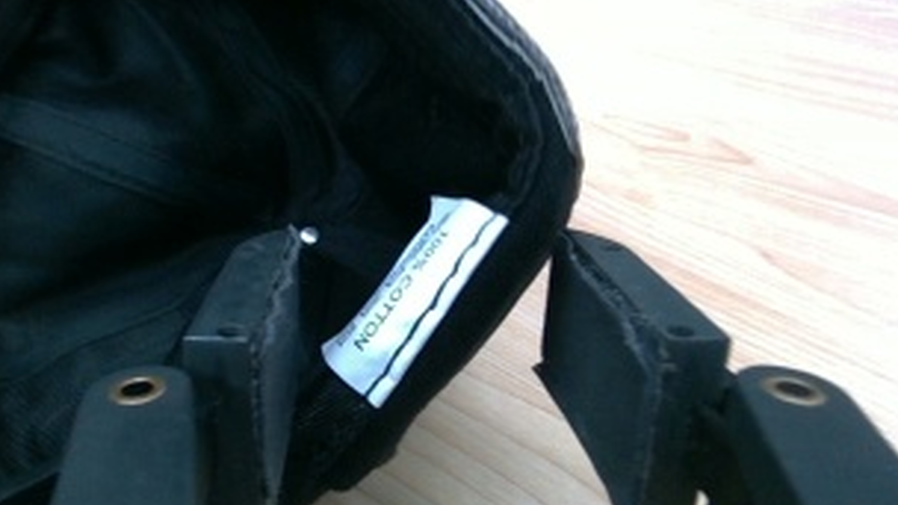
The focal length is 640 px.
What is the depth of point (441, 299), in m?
0.095
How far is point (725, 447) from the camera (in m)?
0.069
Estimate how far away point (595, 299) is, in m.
0.088
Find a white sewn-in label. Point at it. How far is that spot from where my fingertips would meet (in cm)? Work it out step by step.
Where the fingertips would meet: at (422, 276), depth ≈ 11.2 cm
White sewn-in label: at (373, 349), depth ≈ 10.5 cm
Ahead = object depth - fingertip depth = 10.5 - 11.2 = -0.7 cm
Right of the fingertips ≈ -0.8 cm
Down from the fingertips ≈ 1.2 cm
Total distance = sqrt(ahead^2 + right^2 + down^2) = sqrt((-0.7)^2 + (-0.8)^2 + 1.2^2) = 1.6 cm
